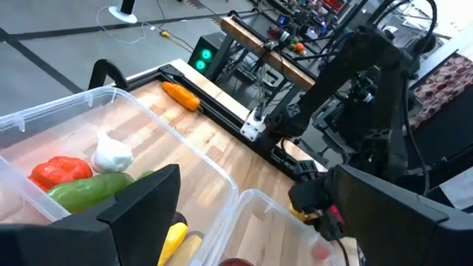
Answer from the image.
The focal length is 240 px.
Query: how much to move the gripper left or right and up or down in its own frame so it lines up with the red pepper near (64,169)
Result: 23.8 centimetres to the left; 9.3 centimetres down
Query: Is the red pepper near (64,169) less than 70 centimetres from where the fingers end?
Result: Yes
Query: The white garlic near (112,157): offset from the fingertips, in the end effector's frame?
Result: 19.3 centimetres to the left; 9.4 centimetres down; 21.7 centimetres forward
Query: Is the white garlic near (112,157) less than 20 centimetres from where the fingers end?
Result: No
